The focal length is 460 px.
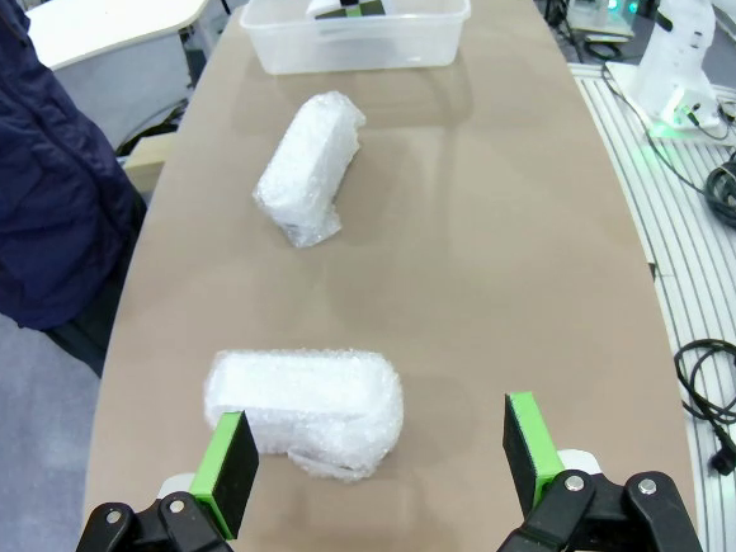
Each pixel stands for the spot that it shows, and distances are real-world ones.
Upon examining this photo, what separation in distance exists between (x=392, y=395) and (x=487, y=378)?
124mm

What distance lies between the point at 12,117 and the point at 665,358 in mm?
765

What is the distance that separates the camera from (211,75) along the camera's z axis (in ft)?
2.24

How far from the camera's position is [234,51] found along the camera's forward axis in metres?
0.71

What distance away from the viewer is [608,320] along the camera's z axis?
428 mm

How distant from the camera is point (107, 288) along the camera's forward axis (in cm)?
60.3

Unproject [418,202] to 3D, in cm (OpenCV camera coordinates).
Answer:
(5.7, -8.3, 51.7)

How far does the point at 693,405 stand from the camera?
481mm

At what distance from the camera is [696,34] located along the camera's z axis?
1.897 feet

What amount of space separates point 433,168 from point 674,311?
40.6 cm

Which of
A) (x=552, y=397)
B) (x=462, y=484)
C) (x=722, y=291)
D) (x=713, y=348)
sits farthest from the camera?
(x=722, y=291)

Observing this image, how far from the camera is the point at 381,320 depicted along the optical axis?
1.463 feet

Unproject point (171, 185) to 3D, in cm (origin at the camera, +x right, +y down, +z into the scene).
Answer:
(-25.6, -11.8, 56.0)

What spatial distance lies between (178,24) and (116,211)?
1.634 ft

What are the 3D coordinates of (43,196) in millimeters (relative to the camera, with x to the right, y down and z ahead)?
(-388, -98, 453)

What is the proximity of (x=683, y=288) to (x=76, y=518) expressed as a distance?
5.712ft

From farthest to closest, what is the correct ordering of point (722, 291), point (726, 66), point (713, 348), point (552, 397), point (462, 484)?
point (726, 66) > point (722, 291) > point (713, 348) > point (552, 397) > point (462, 484)

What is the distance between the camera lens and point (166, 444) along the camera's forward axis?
392mm

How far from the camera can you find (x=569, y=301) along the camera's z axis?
17.40 inches

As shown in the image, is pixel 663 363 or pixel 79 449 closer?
pixel 663 363

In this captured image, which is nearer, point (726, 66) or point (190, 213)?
point (190, 213)

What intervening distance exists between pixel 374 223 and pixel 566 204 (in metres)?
0.23

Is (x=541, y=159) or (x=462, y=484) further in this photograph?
(x=541, y=159)
